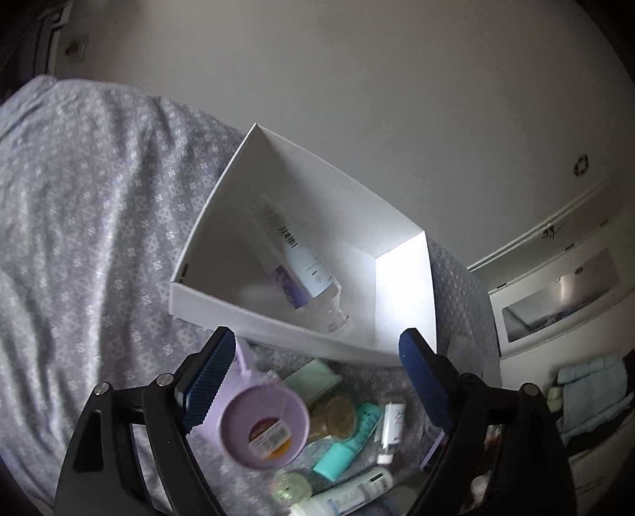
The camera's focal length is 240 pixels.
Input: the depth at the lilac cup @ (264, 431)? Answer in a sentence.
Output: Measured from the camera, the lilac cup @ (264, 431) is 15.7 centimetres away.
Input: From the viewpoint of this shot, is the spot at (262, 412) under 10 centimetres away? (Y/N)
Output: N
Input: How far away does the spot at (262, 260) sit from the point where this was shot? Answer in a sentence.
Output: The depth at the spot at (262, 260) is 31.5 centimetres.
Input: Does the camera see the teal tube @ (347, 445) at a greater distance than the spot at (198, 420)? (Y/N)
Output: Y
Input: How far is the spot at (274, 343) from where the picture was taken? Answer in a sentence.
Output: The spot at (274, 343) lies at roughly 24.6 centimetres from the camera.
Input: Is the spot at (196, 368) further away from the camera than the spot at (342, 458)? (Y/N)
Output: N
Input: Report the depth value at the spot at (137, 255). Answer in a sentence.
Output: Seen from the camera, the spot at (137, 255) lies at a depth of 22.1 centimetres.
